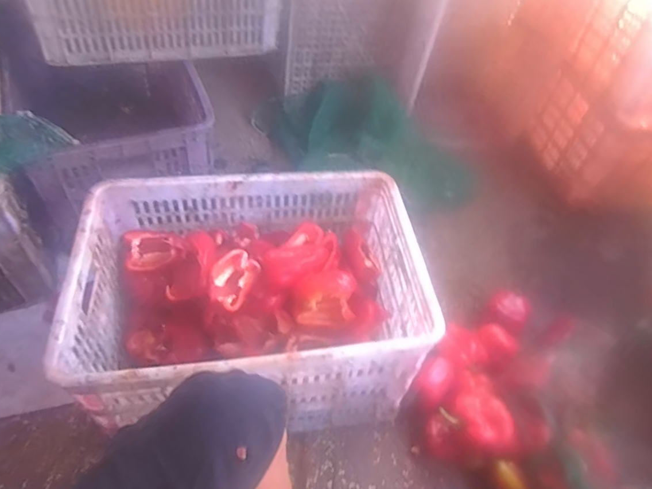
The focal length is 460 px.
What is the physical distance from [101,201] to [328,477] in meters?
0.597

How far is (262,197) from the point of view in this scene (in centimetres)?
84.3

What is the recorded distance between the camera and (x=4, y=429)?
30.95 inches

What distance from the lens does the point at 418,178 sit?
114.5cm

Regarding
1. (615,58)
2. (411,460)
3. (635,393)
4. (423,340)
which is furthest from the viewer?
(615,58)

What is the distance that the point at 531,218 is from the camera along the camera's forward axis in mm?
1385

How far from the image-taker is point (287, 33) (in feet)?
3.907

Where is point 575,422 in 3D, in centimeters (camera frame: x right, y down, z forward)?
(41.5, 29.6, 76.5)

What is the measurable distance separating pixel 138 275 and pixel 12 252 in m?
0.228

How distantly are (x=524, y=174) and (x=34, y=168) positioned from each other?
4.289 ft

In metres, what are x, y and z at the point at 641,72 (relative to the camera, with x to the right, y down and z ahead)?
(0.728, -0.398, 1.065)

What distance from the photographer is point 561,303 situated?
3.623 ft

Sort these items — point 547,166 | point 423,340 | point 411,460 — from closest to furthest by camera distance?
point 423,340
point 411,460
point 547,166

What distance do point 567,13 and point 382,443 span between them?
3.739 feet

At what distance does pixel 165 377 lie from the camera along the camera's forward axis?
567mm

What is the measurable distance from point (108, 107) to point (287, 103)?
0.510 m

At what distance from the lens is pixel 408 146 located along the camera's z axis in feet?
3.941

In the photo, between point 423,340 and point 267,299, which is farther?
point 267,299

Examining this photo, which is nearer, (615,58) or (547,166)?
(615,58)

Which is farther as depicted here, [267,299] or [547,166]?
[547,166]

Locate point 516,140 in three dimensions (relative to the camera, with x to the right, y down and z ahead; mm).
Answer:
(595, -322, 1437)

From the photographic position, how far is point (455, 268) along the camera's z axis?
3.684ft

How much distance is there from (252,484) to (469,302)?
739 millimetres
